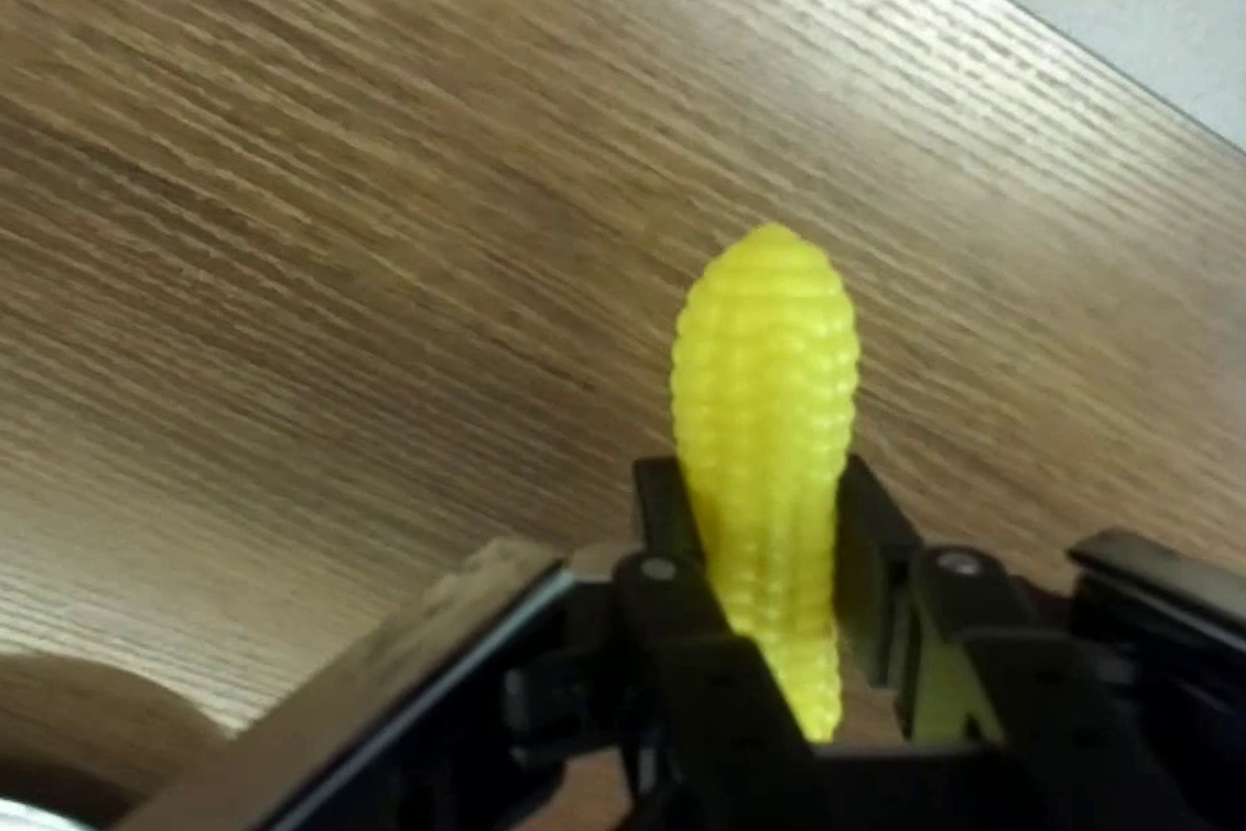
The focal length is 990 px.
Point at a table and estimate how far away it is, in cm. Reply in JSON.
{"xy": [270, 377], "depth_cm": 23.2}
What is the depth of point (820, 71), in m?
0.220
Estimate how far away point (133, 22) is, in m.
0.205
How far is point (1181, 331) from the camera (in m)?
0.250
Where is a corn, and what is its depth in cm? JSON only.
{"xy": [768, 391], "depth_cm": 15.2}
